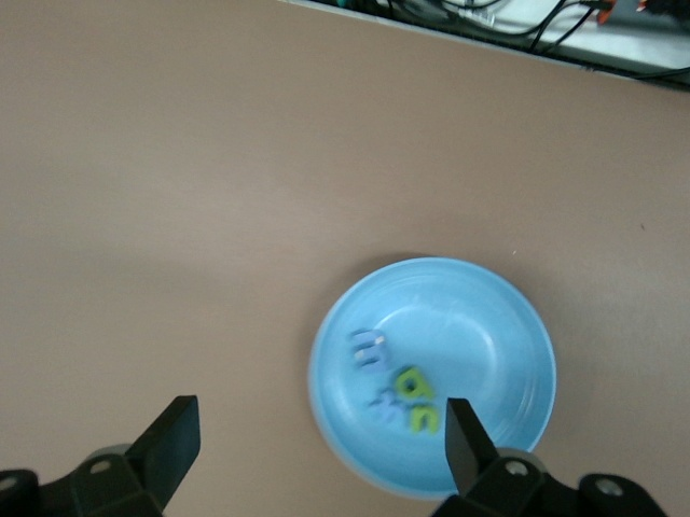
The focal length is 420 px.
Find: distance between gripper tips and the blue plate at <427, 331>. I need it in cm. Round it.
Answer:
roughly 21 centimeters
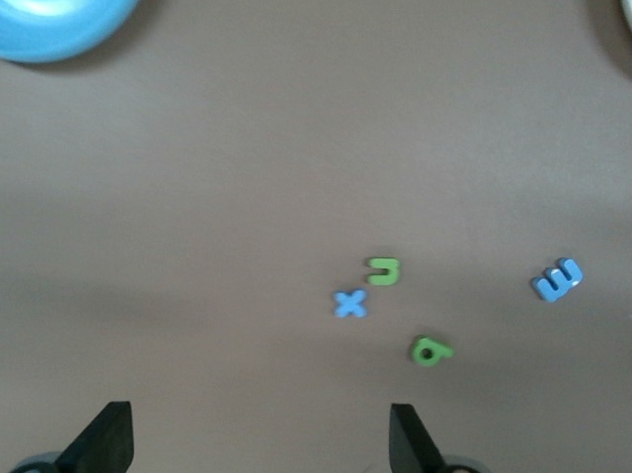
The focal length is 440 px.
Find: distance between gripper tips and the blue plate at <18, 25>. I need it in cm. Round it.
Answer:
roughly 36 centimeters
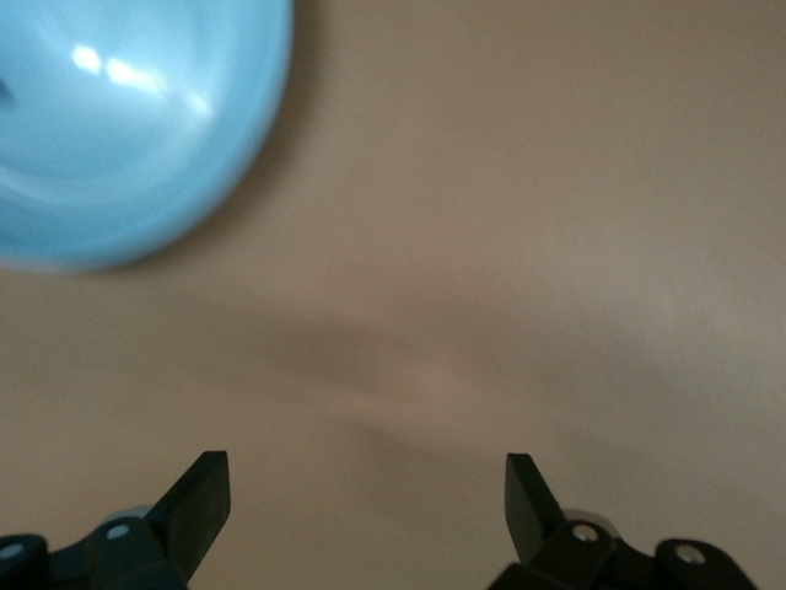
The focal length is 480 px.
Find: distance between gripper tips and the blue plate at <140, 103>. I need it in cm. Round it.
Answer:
roughly 18 centimeters
